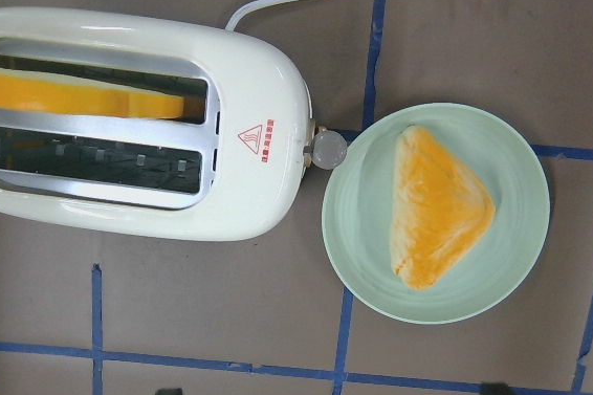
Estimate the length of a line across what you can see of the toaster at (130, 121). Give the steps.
True size: about 12.7 cm
Opposite edges: (118, 231), (142, 17)
Apparent size = sqrt((142 - 118)^2 + (231 - 17)^2) = 215 px
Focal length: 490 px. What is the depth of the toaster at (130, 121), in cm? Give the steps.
Distance = focal length * true size / apparent size = 490 * 12.7 / 215 = 28.9 cm
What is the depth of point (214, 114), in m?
0.287
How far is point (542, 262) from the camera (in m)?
0.454
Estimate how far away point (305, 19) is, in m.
0.417
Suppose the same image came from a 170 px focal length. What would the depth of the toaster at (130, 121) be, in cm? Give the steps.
Distance = focal length * true size / apparent size = 170 * 12.7 / 215 = 10.0 cm
